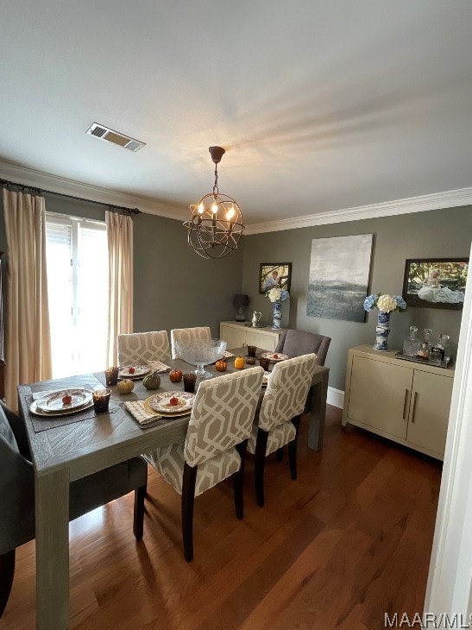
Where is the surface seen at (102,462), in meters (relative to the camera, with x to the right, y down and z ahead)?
(-0.57, 0.63, 1.15)

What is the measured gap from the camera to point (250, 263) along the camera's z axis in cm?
442

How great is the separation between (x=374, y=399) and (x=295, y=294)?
5.57 feet

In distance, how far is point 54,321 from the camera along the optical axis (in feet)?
9.27

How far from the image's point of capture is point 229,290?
440 cm

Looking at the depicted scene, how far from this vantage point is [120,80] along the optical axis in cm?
124

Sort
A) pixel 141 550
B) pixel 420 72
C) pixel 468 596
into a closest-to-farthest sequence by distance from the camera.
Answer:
1. pixel 468 596
2. pixel 420 72
3. pixel 141 550

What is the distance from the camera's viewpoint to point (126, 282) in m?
3.16

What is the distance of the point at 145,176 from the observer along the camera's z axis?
7.97 ft

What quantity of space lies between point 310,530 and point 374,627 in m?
0.48

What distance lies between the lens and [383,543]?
1.60 m

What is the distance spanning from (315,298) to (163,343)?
6.81ft

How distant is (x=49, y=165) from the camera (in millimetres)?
2290

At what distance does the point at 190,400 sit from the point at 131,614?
0.92m

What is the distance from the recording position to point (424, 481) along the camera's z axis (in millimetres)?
2113

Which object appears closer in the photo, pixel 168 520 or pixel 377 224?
pixel 168 520

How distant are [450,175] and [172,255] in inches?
120

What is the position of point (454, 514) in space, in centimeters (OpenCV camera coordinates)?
(61, 56, 76)

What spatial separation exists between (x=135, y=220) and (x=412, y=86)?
114 inches

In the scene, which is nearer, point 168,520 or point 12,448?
point 12,448

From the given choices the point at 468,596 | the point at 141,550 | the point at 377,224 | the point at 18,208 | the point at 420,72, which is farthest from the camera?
the point at 377,224

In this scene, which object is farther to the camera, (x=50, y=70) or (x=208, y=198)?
(x=208, y=198)

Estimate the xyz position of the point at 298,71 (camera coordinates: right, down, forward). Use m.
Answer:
(0.28, -1.07, 1.13)
